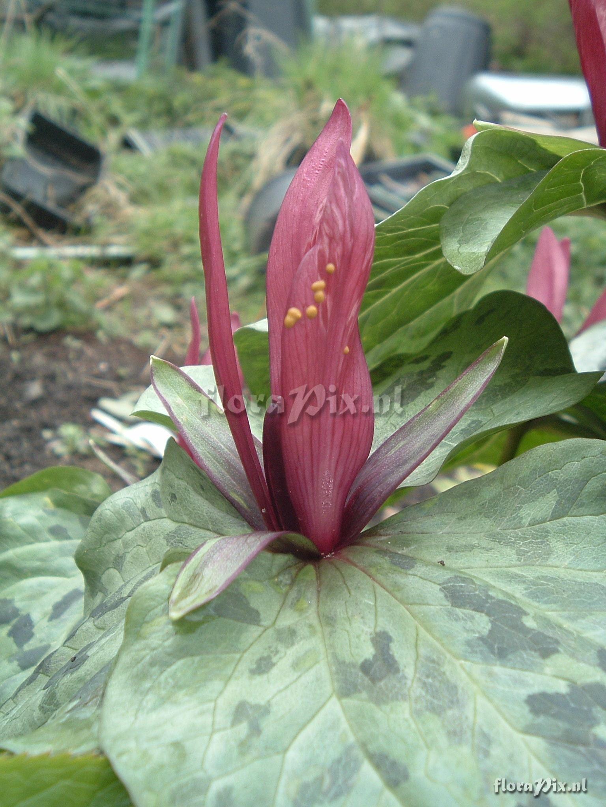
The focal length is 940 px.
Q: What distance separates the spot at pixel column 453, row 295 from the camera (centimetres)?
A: 20.6
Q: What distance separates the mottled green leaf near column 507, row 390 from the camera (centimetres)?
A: 18.1
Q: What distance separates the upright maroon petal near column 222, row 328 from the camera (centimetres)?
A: 14.9
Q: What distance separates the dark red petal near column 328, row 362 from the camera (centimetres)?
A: 15.1
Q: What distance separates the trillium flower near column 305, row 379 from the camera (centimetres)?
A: 15.0
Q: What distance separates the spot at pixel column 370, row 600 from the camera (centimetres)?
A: 14.7
